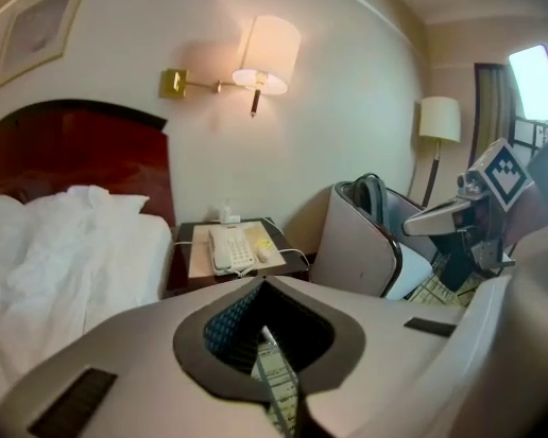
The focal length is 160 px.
- the lit wall lamp at pixel (269,53) camera depth (mm): 400
- measured depth of the surface at (338,163) (mm): 1019
- camera-to-surface at (159,175) distance (mm): 637
- the surface at (320,125) camera depth (mm): 842
- distance between the lit wall lamp at pixel (269,53) and the surface at (309,200) (mm): 854
